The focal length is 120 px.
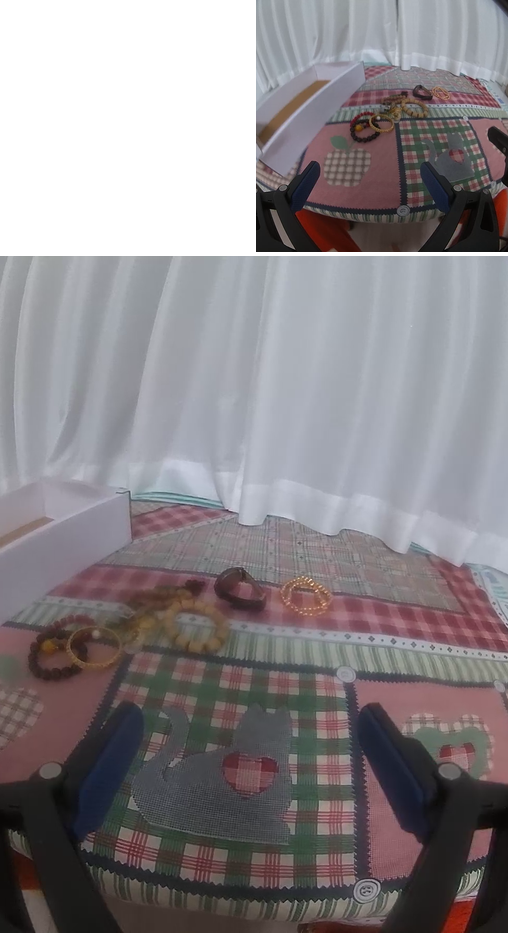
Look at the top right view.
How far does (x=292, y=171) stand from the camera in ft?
0.73

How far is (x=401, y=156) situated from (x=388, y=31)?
62.3cm

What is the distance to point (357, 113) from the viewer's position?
0.36 m

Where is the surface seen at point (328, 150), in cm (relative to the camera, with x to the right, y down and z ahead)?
(-13.2, 6.0, 27.2)

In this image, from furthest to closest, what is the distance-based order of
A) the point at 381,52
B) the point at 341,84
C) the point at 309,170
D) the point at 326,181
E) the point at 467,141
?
the point at 381,52 > the point at 341,84 > the point at 467,141 > the point at 326,181 > the point at 309,170

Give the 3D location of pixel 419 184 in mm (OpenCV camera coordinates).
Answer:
(75, 112, 205)

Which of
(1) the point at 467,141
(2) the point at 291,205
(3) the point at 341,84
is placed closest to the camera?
(2) the point at 291,205

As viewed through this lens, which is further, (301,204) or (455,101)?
(455,101)

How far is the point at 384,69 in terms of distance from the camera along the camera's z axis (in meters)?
0.60

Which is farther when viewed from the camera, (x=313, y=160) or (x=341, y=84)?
(x=341, y=84)

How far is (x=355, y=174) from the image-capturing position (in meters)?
0.23

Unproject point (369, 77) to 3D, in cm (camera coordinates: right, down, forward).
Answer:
(-5.3, -22.7, 53.1)

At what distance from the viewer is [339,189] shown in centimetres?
20.3

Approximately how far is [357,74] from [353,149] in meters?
0.30

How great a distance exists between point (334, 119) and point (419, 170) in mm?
274

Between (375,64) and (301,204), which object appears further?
(375,64)

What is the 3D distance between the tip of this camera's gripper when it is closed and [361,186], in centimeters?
11.5

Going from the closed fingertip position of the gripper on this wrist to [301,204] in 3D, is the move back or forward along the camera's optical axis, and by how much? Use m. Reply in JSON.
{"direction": "back", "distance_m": 0.074}

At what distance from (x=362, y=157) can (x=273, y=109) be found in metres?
0.46

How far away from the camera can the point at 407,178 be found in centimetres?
21.7

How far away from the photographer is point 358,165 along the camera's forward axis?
244mm

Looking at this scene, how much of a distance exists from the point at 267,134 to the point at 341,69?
1.399ft

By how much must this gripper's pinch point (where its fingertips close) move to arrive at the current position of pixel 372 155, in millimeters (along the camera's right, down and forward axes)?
(-7, 28, 131)

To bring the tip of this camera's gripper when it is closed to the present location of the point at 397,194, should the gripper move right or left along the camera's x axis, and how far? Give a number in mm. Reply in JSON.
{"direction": "right", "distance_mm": 45}

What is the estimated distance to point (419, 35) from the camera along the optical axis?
19.22 inches

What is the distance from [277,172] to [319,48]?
0.70 m

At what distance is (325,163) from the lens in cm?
24.6
